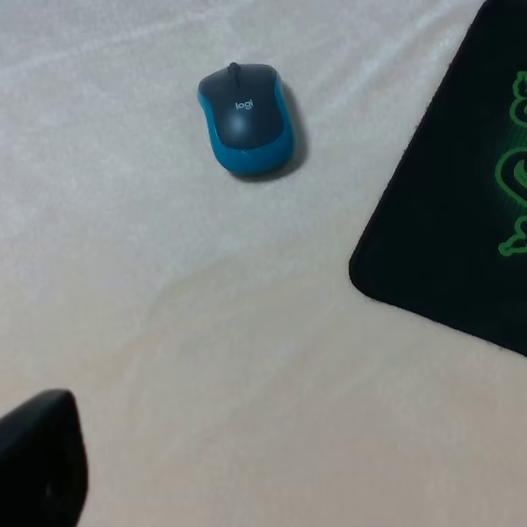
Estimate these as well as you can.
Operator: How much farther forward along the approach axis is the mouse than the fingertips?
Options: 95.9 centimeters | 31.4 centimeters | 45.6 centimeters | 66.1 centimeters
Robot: 31.4 centimeters
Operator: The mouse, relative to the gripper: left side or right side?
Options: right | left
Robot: left
